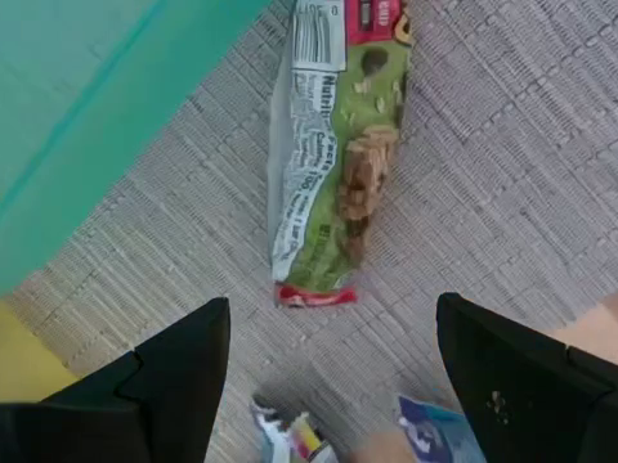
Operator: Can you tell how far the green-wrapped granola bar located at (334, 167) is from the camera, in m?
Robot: About 0.126 metres.
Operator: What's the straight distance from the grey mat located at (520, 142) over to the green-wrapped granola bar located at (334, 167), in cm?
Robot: About 6.3 centimetres.
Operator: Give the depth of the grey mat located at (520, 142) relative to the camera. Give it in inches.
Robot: About 5.4 inches.
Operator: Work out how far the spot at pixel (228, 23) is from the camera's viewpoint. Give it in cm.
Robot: About 13.6 centimetres.
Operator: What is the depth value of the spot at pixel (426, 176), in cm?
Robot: About 14.3 centimetres.
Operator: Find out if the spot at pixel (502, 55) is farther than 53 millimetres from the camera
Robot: Yes.
